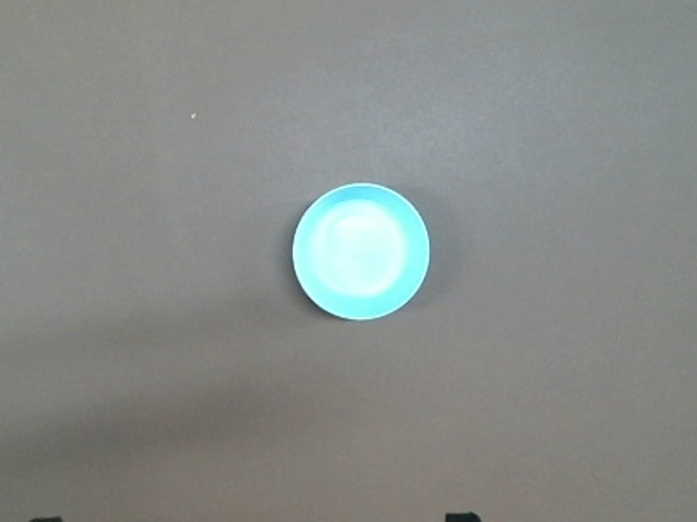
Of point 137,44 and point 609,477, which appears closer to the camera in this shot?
point 137,44

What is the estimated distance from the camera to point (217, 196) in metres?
0.596

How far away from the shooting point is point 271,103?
0.592 meters

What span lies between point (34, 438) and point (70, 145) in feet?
0.947

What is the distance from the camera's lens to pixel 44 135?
58.2 cm

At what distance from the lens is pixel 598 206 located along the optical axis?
2.017 ft

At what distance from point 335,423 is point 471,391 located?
0.134 metres

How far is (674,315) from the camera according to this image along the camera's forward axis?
2.057 ft

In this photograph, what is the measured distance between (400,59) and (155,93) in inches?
8.85

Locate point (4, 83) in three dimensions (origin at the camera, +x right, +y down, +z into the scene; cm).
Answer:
(-31.8, -16.4, 57.6)

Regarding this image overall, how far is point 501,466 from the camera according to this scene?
63.0 centimetres

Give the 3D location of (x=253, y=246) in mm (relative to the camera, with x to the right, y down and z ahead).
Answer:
(-90, -13, 601)

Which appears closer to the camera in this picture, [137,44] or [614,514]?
[137,44]

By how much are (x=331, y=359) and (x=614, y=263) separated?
279mm

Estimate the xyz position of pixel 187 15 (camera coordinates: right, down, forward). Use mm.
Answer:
(-146, -221, 581)

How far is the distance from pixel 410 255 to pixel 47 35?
0.386m

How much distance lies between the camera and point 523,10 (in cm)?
59.7

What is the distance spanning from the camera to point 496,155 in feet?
1.989

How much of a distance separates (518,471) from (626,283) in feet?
0.679

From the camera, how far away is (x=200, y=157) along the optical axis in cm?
59.2

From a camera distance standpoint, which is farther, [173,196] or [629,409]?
[629,409]
